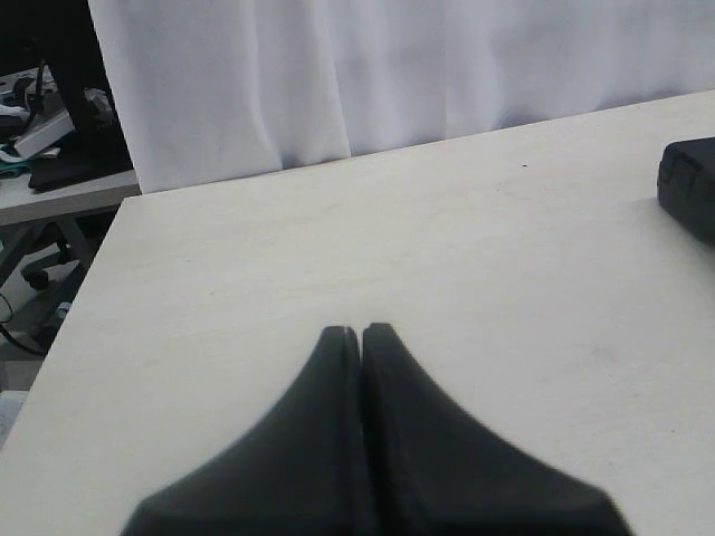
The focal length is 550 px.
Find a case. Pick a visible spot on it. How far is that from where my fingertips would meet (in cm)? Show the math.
Where the fingertips would meet: at (363, 389), depth ~ 12.0 cm
Case: at (690, 185), depth ~ 44.1 cm
Ahead = object depth - fingertip depth = 44.1 - 12.0 = 32.1 cm
Right of the fingertips ~ 26.4 cm
Down from the fingertips ~ -7.7 cm
Total distance = sqrt(ahead**2 + right**2 + down**2) = sqrt(32.1**2 + 26.4**2 + (-7.7)**2) = 42.3 cm
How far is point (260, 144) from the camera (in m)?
0.644
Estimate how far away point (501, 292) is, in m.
0.432
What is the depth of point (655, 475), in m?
0.291
